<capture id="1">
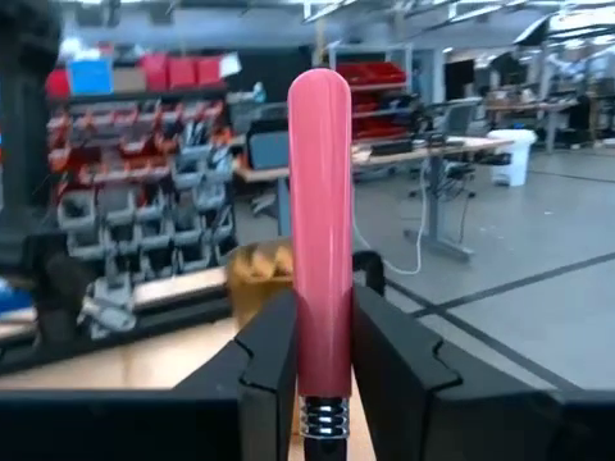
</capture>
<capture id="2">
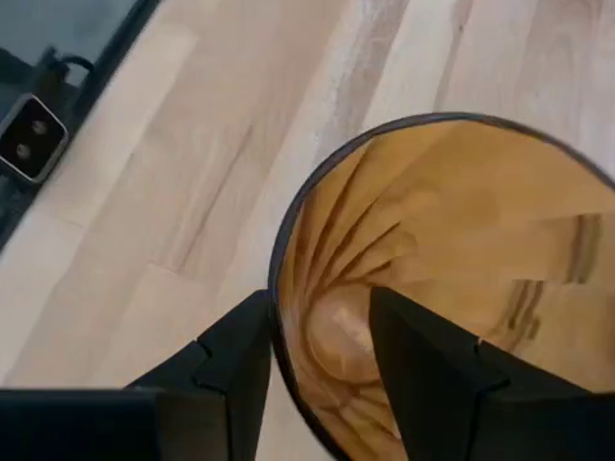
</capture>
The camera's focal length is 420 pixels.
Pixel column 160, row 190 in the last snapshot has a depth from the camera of 0.3m.
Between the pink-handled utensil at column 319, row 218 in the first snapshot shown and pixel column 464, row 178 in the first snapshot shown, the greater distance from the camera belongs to pixel column 464, row 178 in the first snapshot shown.
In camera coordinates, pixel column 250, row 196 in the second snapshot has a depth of 0.3m.
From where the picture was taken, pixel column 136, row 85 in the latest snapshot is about 0.3m away.
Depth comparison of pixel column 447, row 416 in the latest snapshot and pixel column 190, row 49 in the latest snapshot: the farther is pixel column 190, row 49 in the latest snapshot.
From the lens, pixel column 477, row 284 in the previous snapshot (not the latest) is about 2.6m away.
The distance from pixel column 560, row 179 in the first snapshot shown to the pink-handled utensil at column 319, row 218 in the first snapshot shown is 5.7m.
